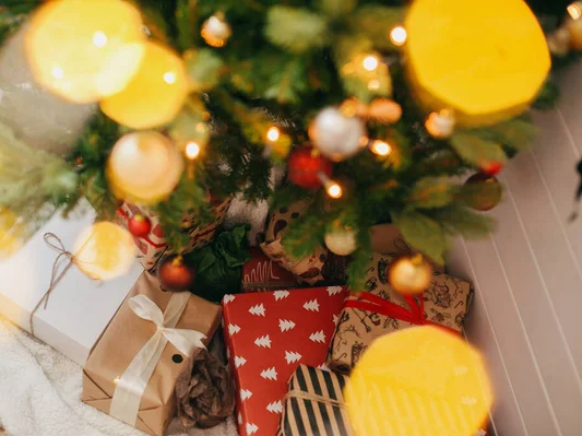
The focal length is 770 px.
<question>is the patterned gift box at x=394, y=311 more distant from the lens than the spot at pixel x=153, y=165
True or false?</question>
<answer>True</answer>
<question>What is the distance between the camera and the white gift box at x=67, y=298? Roughly is fine. Tell me briefly.</question>
<answer>Estimated at 1.3 meters.</answer>
<question>which is deeper the spot at pixel x=191, y=118 or the spot at pixel x=30, y=309
Tell me briefly.</question>
<answer>The spot at pixel x=30, y=309 is more distant.</answer>
<question>What's the distance to the white ribbon bow at x=152, y=352 from the camera position? Roughly is fine. Tell me briefly.</question>
<answer>Somewhere near 1.3 meters.</answer>
